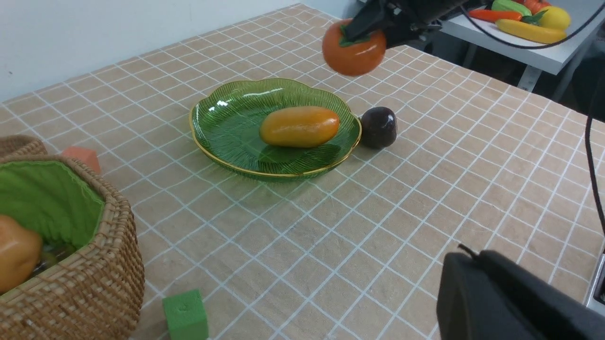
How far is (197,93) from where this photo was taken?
751mm

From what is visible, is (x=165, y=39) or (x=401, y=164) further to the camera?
(x=165, y=39)

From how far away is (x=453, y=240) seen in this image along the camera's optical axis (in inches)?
21.69

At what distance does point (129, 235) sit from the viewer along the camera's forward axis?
14.56 inches

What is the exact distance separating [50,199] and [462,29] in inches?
45.93

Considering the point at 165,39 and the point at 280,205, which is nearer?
the point at 280,205

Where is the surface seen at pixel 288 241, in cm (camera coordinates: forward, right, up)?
(51.7, -2.1, -8.1)

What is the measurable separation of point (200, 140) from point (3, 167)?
253 mm

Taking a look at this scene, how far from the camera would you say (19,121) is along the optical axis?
0.629 m

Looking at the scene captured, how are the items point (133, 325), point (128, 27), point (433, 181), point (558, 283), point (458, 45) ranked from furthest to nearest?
point (458, 45) > point (128, 27) > point (433, 181) > point (558, 283) > point (133, 325)

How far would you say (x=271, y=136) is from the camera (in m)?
0.606

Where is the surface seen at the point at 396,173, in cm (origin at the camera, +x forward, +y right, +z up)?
(64.7, 13.8, 0.3)

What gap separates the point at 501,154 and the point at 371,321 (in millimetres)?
418

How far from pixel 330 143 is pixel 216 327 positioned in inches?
12.53

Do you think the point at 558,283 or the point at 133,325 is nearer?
the point at 133,325

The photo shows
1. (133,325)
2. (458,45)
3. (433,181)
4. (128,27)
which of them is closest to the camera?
(133,325)

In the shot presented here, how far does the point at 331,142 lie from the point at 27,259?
405 mm

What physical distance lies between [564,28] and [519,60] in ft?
0.596

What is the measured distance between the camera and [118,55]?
2.602 ft

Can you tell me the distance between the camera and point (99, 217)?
0.351m

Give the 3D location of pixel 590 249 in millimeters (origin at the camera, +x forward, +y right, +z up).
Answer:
(566, 376, -99)

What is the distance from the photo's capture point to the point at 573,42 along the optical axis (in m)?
1.224

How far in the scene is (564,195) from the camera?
25.52 inches
